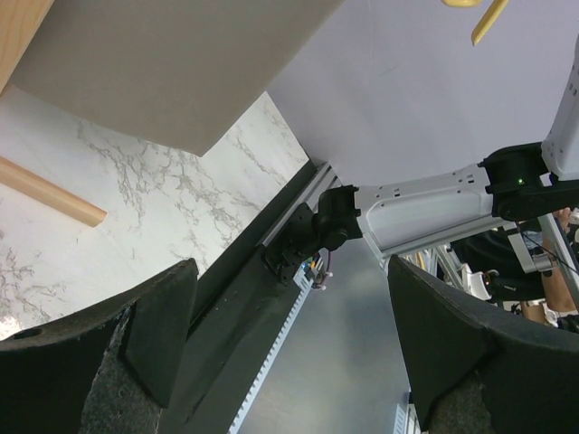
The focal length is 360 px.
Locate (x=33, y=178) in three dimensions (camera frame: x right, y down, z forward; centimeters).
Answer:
(-24.8, -3.8, 33.3)

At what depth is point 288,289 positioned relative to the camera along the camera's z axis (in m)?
0.601

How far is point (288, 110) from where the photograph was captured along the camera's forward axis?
85.6cm

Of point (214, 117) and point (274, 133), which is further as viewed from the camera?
point (274, 133)

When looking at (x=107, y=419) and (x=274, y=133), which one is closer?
(x=107, y=419)

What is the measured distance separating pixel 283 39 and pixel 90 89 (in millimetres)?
183

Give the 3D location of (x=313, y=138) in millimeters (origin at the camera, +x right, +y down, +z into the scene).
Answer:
(47, -197, 879)

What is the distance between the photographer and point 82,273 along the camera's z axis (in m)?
0.361

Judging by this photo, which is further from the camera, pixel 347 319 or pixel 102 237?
pixel 347 319

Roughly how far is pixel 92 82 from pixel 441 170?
0.728 meters

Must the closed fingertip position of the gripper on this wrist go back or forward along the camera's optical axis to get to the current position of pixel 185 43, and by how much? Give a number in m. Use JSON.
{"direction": "forward", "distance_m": 0.163}

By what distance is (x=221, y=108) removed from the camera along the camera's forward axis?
386mm

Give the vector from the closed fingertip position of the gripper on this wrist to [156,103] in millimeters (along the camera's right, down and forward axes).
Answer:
(-133, -131, 197)

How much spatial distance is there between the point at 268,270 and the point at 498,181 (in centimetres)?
36.4

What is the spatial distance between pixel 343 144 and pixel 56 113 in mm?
610

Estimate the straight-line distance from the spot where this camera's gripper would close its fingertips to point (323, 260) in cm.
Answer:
56.6

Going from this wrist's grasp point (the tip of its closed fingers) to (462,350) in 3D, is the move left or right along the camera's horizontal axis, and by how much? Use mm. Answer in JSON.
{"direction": "right", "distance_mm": 40}

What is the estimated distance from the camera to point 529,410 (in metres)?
0.062

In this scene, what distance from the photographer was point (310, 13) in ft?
1.088

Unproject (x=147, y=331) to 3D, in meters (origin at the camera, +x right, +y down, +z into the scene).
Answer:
(-0.041, 0.032, 0.098)

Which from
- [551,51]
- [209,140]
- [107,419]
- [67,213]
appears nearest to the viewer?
[107,419]

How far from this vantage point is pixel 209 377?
1.402 ft

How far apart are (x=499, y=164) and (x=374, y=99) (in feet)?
1.185

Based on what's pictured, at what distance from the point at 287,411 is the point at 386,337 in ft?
1.262

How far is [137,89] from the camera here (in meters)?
0.327

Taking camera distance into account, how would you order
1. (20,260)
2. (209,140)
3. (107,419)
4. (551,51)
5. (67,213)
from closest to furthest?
(107,419) → (20,260) → (67,213) → (209,140) → (551,51)

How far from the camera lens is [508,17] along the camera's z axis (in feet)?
2.045
